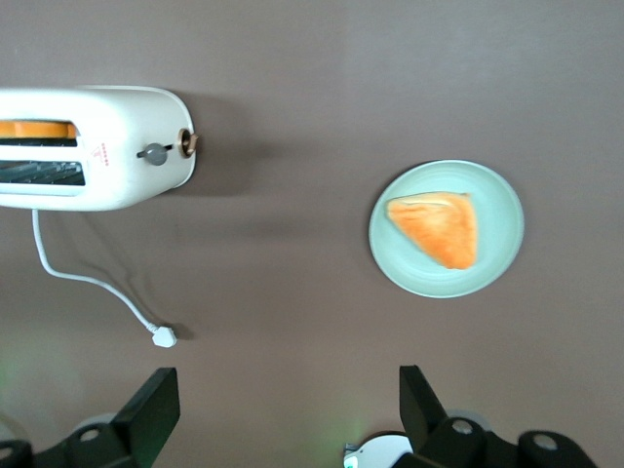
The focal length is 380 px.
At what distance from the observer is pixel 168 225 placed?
1.924 feet

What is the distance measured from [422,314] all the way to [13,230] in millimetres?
691

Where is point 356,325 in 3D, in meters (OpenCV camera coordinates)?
(0.064, 0.145, 0.604)

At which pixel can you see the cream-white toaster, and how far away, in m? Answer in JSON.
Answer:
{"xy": [108, 117], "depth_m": 0.372}

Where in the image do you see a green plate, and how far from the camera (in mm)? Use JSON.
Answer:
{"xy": [498, 268], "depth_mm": 525}

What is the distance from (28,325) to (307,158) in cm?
62.0

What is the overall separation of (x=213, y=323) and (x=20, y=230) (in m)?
0.358

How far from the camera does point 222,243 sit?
23.00 inches

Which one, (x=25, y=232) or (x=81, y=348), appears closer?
(x=25, y=232)

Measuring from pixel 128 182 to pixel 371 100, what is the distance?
30.9cm

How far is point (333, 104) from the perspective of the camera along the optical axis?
49.3cm

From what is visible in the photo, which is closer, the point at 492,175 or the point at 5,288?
the point at 492,175

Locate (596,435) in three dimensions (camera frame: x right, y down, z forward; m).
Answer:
(0.464, 0.333, 0.618)

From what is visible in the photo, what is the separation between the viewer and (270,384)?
2.195 feet

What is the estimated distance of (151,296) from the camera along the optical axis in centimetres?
63.6

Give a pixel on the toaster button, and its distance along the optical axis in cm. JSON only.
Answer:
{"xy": [155, 154], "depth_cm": 39.6}

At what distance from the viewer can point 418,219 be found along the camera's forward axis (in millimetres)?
493

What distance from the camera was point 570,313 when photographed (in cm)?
55.0

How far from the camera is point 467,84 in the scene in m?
0.464

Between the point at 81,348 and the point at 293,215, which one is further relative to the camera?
the point at 81,348
